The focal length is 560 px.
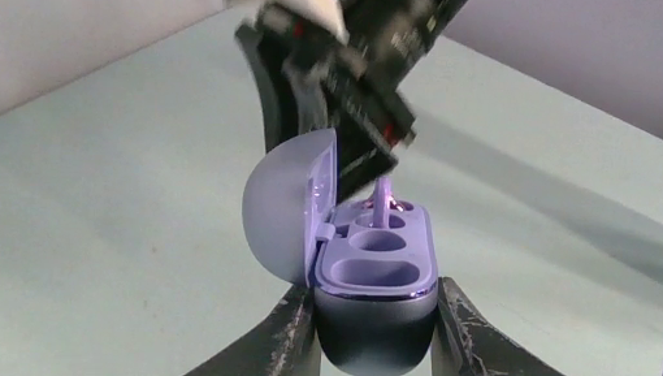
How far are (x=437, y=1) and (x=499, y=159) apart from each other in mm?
412

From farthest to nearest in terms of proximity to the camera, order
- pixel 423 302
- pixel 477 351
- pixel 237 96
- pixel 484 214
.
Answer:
pixel 237 96
pixel 484 214
pixel 423 302
pixel 477 351

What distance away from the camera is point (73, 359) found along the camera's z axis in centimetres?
44.1

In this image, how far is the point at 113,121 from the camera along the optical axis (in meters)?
0.643

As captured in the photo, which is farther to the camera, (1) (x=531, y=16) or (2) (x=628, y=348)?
(1) (x=531, y=16)

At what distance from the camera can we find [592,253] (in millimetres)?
590

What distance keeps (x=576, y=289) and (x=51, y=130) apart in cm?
57.2

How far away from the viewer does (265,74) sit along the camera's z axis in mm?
312

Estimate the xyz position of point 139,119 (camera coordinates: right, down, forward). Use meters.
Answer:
(-0.211, -0.076, 0.651)

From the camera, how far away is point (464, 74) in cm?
81.6

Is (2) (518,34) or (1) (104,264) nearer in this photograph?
(1) (104,264)

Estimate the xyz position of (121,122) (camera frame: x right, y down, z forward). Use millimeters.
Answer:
(-228, -70, 643)

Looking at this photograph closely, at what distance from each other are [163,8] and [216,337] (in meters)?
0.470

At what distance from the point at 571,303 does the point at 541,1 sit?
0.495 metres

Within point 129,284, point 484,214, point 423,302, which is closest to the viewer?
point 423,302

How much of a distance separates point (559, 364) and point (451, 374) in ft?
1.531

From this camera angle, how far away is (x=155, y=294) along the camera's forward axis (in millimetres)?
491

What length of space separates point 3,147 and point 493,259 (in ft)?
1.664

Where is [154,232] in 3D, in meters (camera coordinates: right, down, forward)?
(-0.164, 0.042, 0.539)

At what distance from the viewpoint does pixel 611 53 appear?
2.641 feet

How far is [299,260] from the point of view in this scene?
0.396ft

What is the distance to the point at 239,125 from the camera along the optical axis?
2.190ft

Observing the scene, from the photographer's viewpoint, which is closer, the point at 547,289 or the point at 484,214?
the point at 547,289
